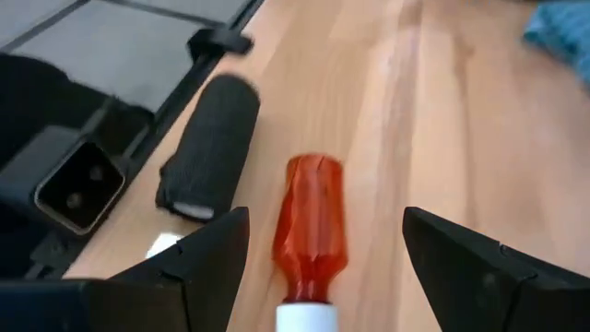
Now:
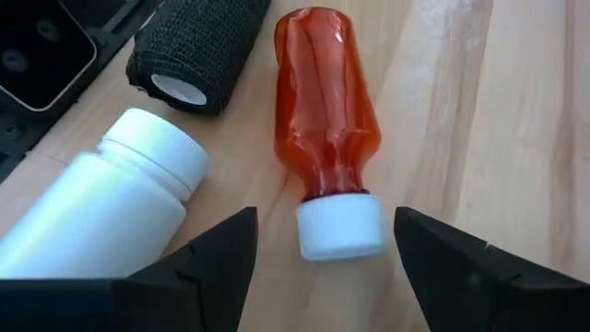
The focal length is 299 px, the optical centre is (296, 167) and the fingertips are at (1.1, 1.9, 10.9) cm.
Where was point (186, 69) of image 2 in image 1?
[201, 198]
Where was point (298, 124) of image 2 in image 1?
[289, 244]
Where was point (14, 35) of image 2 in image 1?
[75, 183]
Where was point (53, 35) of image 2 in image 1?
[98, 176]
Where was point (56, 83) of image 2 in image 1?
[96, 209]
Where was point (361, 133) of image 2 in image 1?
[333, 257]
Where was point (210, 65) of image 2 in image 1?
[217, 192]
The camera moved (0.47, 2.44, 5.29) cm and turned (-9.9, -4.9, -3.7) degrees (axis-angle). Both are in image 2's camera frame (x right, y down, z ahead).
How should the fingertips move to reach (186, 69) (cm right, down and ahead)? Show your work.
Match in image 1: (201, 198)
Lens distortion: small
Without the rotation = (201, 198) rotated by (9.9, 4.9, 3.7) degrees = (229, 141)
Shift in y = 141 - 69 = 72 px
Pixels from centre = 141 - 167 = -26 px
Depth = (focal length * move down - pixels from centre * move ahead) / shift = (299 * 2.44 - (-26) * 5.29) / 72 = (729.56 - (-137.54)) / 72 = 867.1 / 72 = 12.0 cm
Right of the camera = (x - centre x) * depth / focal length = (186 - 296) * 12.0 / 299 = -4.4 cm
Down from the camera = (y - centre y) * depth / focal length = (69 - 167) * 12.0 / 299 = -3.9 cm
From the fingertips = (right, down, depth) - fingertips = (-4.4, -3.9, 12.0) - (1.1, 1.9, 10.9) = (-5.5, -5.8, 1.1) cm
Would closing now pinch that exact spot? no
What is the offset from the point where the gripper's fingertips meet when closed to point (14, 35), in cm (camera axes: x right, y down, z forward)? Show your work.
Match in image 1: (75, 183)
Lens distortion: small
Without the rotation = (75, 183) rotated by (9.9, 4.9, 3.7) degrees = (112, 119)
Shift in x = 112 - 14 = 98 px
Pixels from centre = 112 - 296 = -184 px
Depth = (focal length * move right - pixels from centre * move ahead) / shift = (299 * 0.47 - (-184) * 5.29) / 98 = (140.53 - (-973.36)) / 98 = 1113.89 / 98 = 11.4 cm
Right of the camera = (x - centre x) * depth / focal length = (14 - 296) * 11.4 / 299 = -10.8 cm
Down from the camera = (y - centre y) * depth / focal length = (35 - 167) * 11.4 / 299 = -5.0 cm
From the fingertips = (right, down, depth) - fingertips = (-10.8, -5.0, 11.4) - (1.1, 1.9, 10.9) = (-11.9, -6.9, 0.5) cm
Would closing now pinch that exact spot? no
